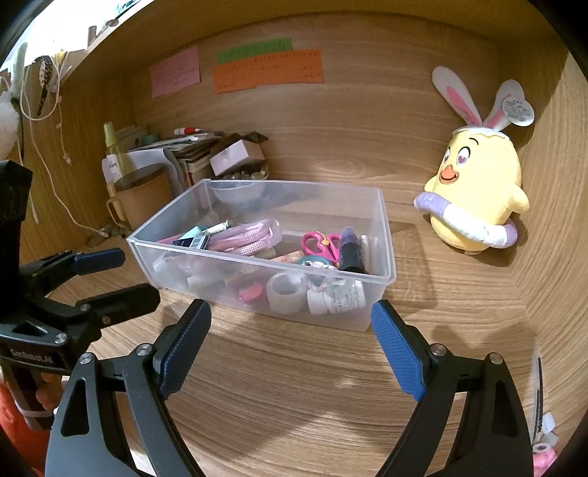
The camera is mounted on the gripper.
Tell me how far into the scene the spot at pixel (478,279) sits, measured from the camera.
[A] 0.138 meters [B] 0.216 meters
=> B
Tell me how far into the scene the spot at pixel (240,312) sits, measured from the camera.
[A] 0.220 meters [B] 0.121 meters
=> A
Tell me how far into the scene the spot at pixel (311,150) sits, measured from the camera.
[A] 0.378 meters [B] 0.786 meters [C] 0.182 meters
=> A
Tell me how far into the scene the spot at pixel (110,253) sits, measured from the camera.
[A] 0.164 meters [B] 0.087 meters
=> A
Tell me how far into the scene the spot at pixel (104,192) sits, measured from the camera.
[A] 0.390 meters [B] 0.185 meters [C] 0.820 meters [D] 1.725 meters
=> A
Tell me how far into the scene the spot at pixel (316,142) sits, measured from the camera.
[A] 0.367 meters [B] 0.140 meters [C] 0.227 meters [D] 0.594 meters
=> A
